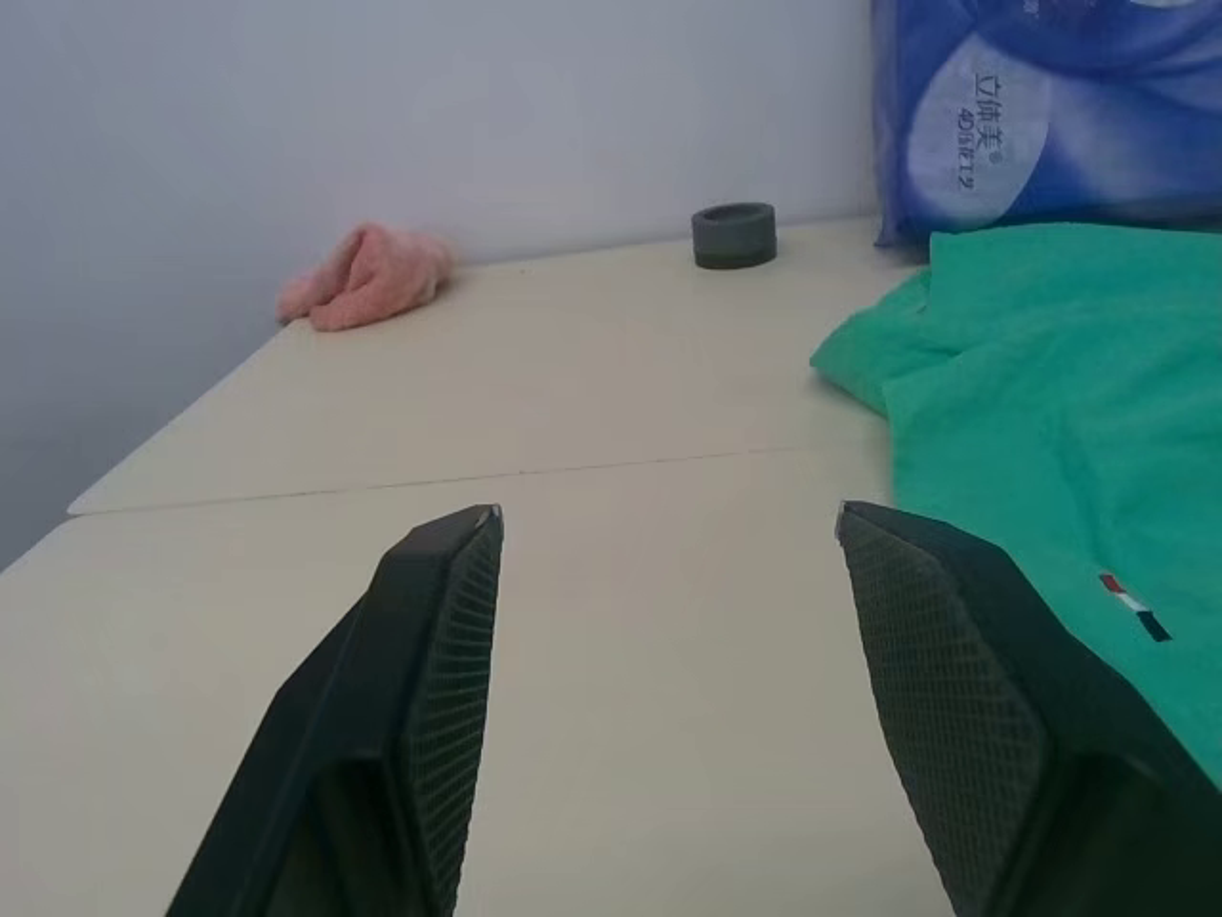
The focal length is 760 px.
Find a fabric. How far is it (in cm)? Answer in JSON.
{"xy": [379, 276], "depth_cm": 58.4}
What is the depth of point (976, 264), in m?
0.446
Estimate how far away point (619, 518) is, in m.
0.294
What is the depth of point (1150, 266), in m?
0.400
